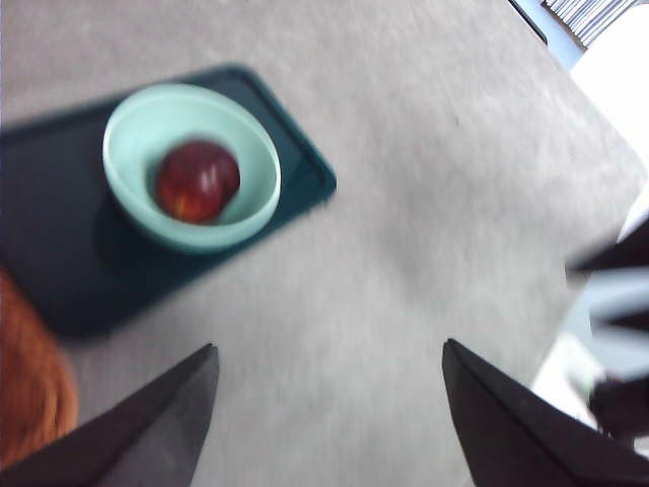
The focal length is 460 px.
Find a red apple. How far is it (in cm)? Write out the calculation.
Position in the image: (199, 180)
Edge pixels: (165, 156), (226, 203)
Size in the image = √((226 − 165)² + (203 − 156)²) = 77 px
Physical size ≈ 5.5 cm
Depth = focal length × physical size / size in the image = 460 × 5.5 / 77 = 32.9 cm
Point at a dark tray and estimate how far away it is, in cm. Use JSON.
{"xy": [86, 268], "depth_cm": 31.5}
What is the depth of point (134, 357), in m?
0.306
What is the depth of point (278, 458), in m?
0.319
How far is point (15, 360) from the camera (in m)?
0.234
